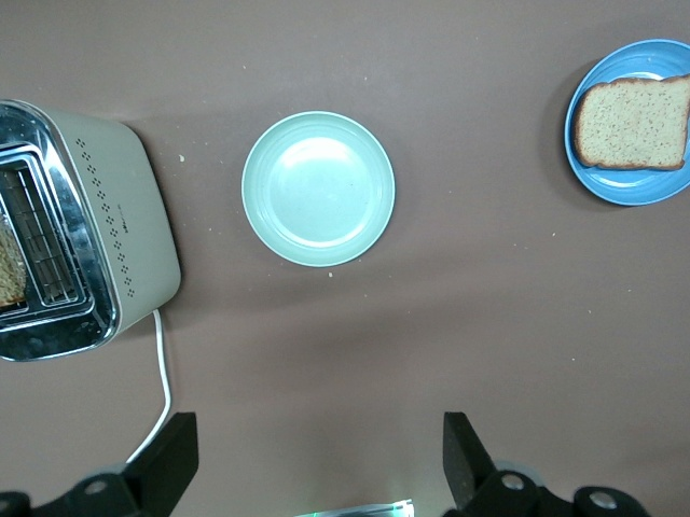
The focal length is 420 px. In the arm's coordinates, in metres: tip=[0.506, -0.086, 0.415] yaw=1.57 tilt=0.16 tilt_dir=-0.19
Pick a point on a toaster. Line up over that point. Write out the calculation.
Toaster: pixel (90, 257)
Going straight down, the gripper lands at: (349, 234)
Error right in the image: about -0.247 m
Error up in the image: about 0.013 m (measured parallel to the ground, though from here the point appears below the landing spot)
Image right, in the arm's axes = (cos(yaw), sin(yaw)) = (cos(1.57), sin(1.57)) = (0.001, 1.000)
Image up, in the arm's axes = (-sin(yaw), cos(yaw)) = (-1.000, 0.001)
Move = error right * image right + error up * image up = -0.247 * (0.001, 1.000) + 0.013 * (-1.000, 0.001) = (-0.013, -0.247) m
Goal = tip + move = (0.506, -0.086) + (-0.013, -0.247) = (0.493, -0.333) m
Length of the move = sqrt((-0.013)^2 + (-0.247)^2) = 0.247 m
Already lined up (within 0.02 m)? 0.247 >= 0.02, so no
